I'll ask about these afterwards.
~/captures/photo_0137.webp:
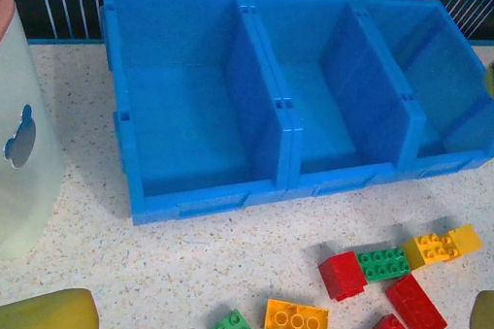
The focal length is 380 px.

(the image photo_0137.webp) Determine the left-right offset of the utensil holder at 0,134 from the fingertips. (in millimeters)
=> left: 184
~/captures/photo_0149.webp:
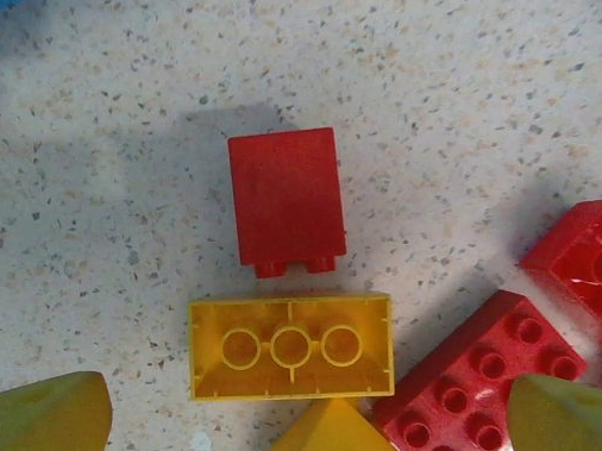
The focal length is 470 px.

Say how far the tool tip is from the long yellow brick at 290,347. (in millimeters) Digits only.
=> 54
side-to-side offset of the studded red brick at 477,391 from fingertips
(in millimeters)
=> right: 55
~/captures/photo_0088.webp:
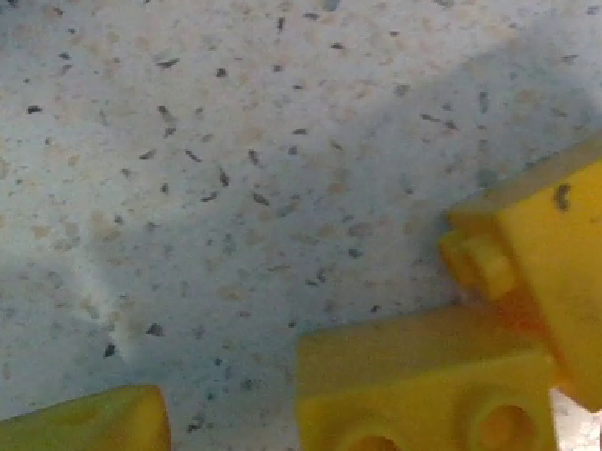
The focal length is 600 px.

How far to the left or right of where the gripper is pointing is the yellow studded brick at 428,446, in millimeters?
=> right: 6
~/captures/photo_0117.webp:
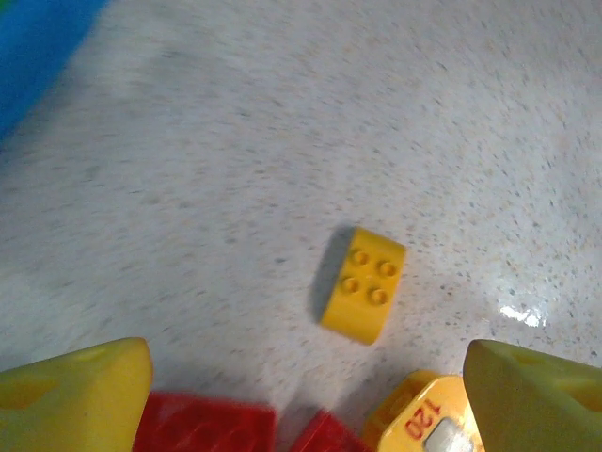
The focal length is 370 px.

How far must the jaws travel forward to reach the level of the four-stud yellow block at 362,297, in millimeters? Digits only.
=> 90
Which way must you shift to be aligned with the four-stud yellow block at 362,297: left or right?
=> right
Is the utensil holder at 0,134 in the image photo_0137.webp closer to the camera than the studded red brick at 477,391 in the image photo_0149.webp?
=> no
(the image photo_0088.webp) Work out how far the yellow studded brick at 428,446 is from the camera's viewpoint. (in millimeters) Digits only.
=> 73
